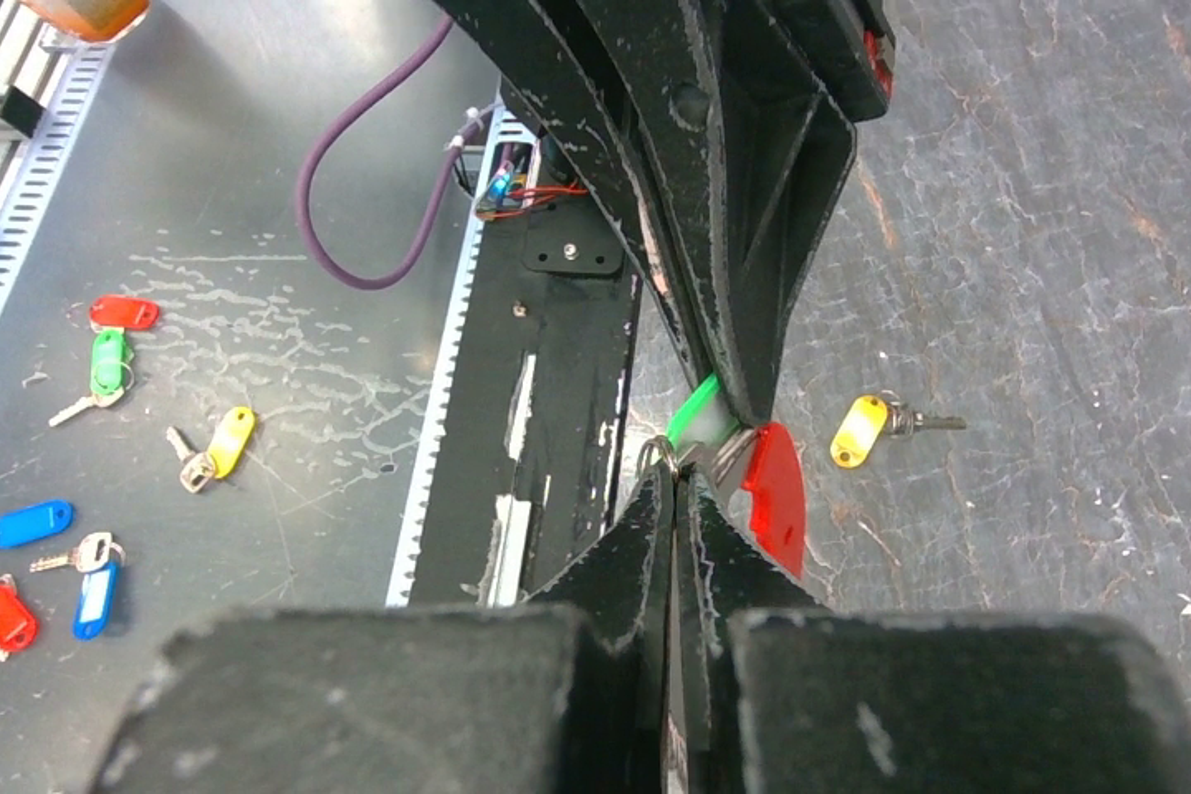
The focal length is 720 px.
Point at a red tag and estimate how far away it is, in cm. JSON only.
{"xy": [124, 313], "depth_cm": 50.2}
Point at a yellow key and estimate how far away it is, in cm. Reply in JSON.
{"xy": [237, 425], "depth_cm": 46.8}
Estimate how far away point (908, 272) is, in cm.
47.5
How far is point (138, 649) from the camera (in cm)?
43.0
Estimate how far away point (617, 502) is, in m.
0.441
